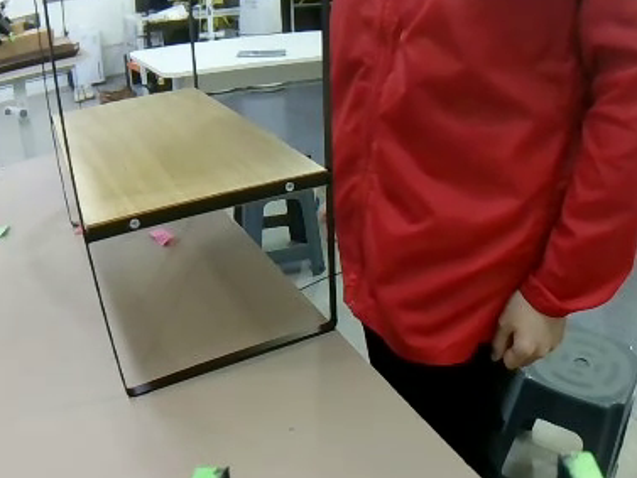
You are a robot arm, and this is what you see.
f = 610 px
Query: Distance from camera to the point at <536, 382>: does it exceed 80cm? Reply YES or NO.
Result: YES
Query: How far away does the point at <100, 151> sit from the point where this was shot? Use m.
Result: 0.590m
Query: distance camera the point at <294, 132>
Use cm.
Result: 378.1cm
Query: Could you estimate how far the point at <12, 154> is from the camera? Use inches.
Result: 134.6in
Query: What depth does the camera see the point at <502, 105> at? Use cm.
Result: 54.7cm
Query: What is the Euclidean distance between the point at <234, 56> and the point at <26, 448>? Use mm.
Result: 1754mm
